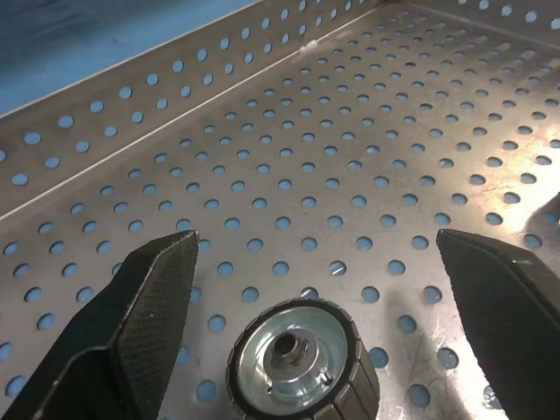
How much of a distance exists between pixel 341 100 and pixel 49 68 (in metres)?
0.196

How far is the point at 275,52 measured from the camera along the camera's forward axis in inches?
8.60

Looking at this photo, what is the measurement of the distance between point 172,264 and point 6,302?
92 millimetres

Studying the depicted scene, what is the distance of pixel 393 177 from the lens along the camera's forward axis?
0.154 meters

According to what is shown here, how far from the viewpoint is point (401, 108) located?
0.601 ft

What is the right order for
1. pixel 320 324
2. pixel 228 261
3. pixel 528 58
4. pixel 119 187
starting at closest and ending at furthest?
pixel 320 324, pixel 228 261, pixel 119 187, pixel 528 58

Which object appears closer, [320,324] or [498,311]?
[498,311]

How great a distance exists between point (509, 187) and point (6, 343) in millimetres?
199

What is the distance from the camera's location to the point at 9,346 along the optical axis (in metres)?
0.121

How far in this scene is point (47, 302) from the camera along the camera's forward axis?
0.130 metres

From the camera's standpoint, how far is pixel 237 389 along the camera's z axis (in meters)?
0.085

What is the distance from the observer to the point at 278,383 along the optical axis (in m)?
0.083

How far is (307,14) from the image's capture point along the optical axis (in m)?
0.224

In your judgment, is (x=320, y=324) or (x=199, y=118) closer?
(x=320, y=324)

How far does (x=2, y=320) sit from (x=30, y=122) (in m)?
0.081

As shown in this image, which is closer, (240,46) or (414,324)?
(414,324)

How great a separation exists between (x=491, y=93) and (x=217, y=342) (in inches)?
7.13

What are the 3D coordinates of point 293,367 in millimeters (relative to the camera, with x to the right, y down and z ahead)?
(3, 38, 84)

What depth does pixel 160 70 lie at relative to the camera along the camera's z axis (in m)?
0.179

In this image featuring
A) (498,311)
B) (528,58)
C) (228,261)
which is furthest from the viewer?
(528,58)

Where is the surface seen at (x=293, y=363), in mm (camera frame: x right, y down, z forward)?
(3, 37, 85)

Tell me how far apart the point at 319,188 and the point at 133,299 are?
101 millimetres

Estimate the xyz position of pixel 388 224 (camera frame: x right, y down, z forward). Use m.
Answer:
(0.043, 0.006, 0.139)
